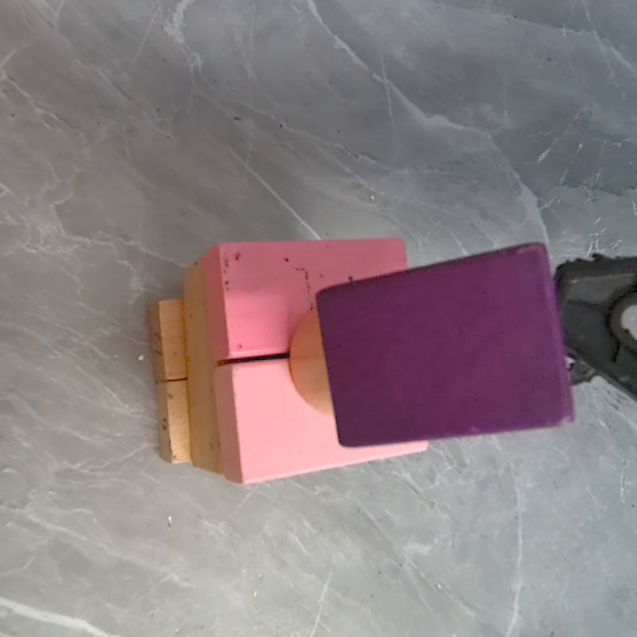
**Question:** What distance is the purple block at pixel (442, 339) from the camera at?
**Answer:** 10.8 centimetres

**Question:** Looking at the purple block at pixel (442, 339), how wide is it?
**Answer:** 2.9 centimetres

**Question:** Give me the longest visible dimension of the purple block at pixel (442, 339).
**Answer:** 4.2 centimetres

